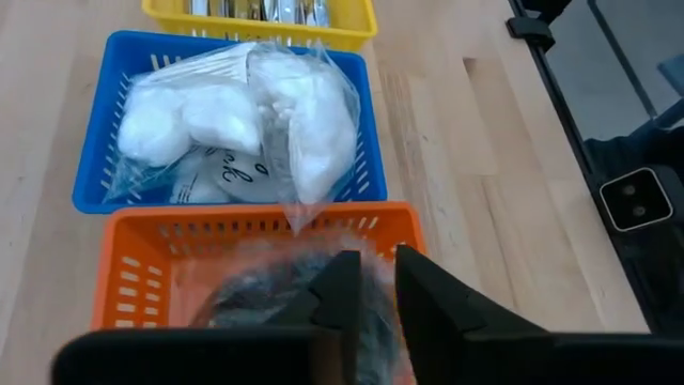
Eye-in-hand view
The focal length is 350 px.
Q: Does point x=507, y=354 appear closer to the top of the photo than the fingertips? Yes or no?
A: No.
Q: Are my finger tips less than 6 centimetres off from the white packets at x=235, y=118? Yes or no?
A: No.
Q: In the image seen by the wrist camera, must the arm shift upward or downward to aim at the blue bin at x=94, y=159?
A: up
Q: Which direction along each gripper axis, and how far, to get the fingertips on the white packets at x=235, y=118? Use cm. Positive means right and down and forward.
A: -6.7, -3.3, 8.4
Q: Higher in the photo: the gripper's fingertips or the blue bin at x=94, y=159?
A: The blue bin at x=94, y=159.
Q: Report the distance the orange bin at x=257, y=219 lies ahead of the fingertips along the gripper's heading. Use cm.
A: 6.9
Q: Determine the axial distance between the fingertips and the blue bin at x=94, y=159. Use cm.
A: 6.8
